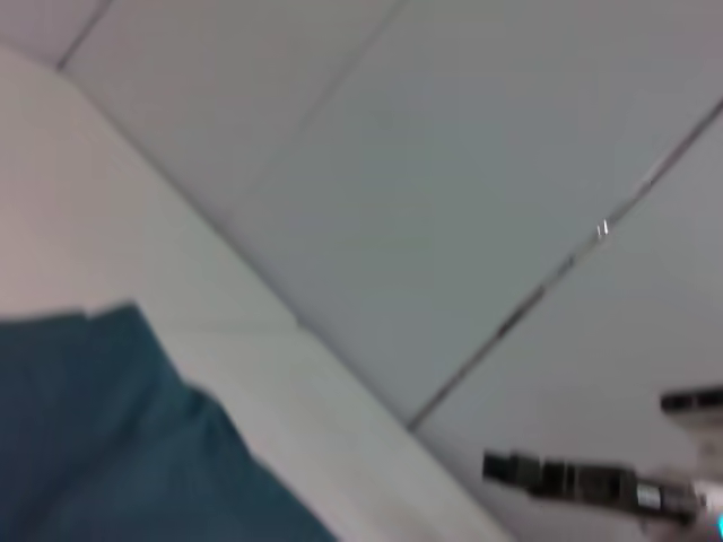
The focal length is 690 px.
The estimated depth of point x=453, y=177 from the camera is 0.831 metres.
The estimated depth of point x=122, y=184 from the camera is 0.815 metres.
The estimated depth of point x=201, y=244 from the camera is 0.838 metres.
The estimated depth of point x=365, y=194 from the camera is 0.874 metres.
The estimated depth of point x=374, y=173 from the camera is 0.871 metres.
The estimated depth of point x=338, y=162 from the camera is 0.890 metres.
